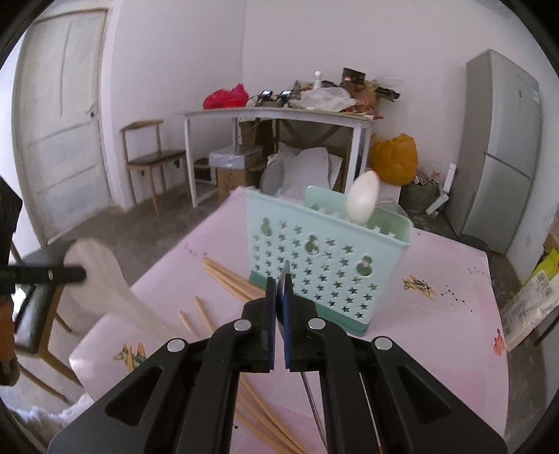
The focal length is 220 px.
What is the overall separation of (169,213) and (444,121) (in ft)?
8.463

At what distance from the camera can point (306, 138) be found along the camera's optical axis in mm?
1902

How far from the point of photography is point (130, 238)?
1194mm

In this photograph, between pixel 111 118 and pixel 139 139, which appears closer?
pixel 111 118

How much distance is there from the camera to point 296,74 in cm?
185.5

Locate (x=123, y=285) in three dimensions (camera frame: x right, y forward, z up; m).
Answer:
(-0.137, 0.152, -0.049)

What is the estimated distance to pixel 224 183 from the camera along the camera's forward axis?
58.50 inches

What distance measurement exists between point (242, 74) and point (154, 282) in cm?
271.7

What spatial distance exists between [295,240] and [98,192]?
204.4 cm

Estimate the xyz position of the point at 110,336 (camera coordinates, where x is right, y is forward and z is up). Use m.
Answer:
(-0.229, 0.203, -0.146)

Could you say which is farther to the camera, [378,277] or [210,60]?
[210,60]

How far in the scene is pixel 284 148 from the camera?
1583 millimetres

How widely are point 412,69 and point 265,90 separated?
163.1cm

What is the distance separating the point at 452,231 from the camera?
1.430m

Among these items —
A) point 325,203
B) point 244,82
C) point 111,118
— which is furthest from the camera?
point 244,82

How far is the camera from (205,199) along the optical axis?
5.590 ft

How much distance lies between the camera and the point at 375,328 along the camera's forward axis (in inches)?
9.83
